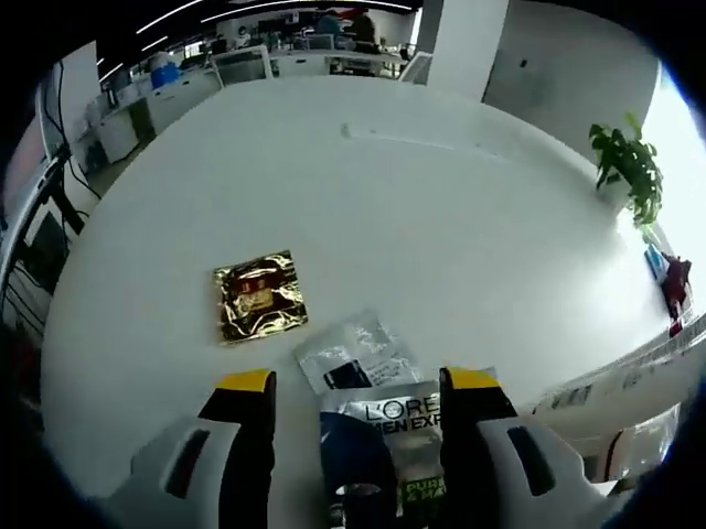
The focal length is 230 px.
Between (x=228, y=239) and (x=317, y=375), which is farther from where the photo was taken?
(x=228, y=239)

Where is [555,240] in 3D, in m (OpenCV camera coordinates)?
(0.266, -0.031, 0.229)

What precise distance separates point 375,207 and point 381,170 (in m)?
0.070

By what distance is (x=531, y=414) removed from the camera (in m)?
0.112

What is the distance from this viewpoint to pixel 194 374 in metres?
0.115

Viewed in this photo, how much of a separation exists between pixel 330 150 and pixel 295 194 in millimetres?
100

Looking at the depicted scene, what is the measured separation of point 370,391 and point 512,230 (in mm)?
227

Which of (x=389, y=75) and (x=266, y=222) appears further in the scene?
(x=389, y=75)

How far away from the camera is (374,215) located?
0.210 metres

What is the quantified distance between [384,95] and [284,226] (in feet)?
1.712

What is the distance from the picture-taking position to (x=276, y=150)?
0.891 feet

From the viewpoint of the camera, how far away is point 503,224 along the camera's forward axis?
0.228m

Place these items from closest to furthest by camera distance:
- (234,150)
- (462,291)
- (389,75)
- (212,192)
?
(462,291) < (212,192) < (234,150) < (389,75)

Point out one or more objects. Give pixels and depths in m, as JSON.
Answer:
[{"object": "tube", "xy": [392, 446], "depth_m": 0.103}]

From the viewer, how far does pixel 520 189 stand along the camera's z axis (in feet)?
0.942

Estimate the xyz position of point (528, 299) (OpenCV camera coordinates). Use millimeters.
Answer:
(159, 33, 172)

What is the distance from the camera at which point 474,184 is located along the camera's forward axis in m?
0.267

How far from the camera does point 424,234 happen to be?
0.203m
